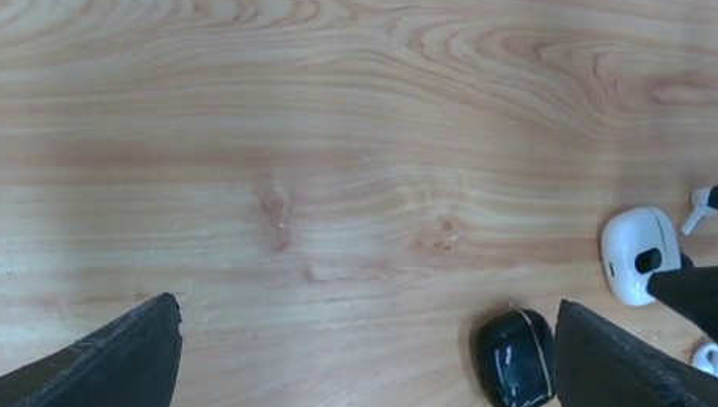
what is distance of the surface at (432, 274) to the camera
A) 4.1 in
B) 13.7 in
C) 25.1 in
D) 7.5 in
B) 13.7 in
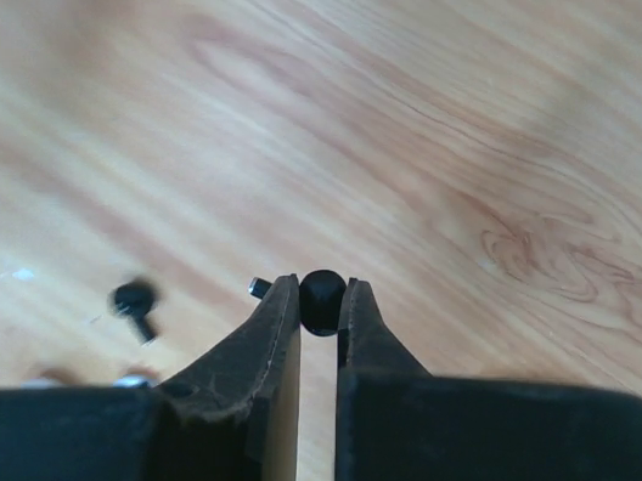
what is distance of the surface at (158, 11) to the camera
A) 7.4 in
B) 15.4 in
A) 7.4 in
